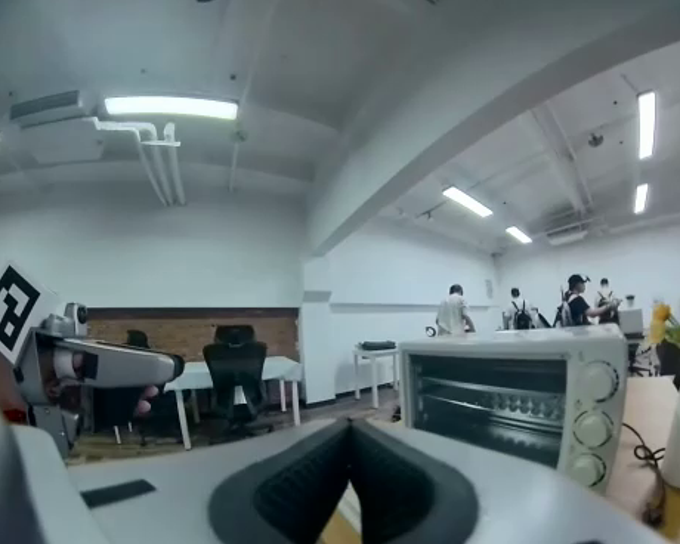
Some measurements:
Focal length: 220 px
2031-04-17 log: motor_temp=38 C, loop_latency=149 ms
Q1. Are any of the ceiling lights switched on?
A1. Yes, several of the ceiling lights are lit.

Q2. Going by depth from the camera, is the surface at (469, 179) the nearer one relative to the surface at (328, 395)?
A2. No.

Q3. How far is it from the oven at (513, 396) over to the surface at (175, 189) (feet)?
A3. The distance is about 11.0 feet.

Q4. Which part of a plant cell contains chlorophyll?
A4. The chloroplast

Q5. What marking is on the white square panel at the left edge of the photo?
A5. It has a bold black-and-white blocky marker pattern.

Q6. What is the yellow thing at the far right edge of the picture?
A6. A yellow flower

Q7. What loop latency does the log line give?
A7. The log line gives a loop latency of 149 ms.

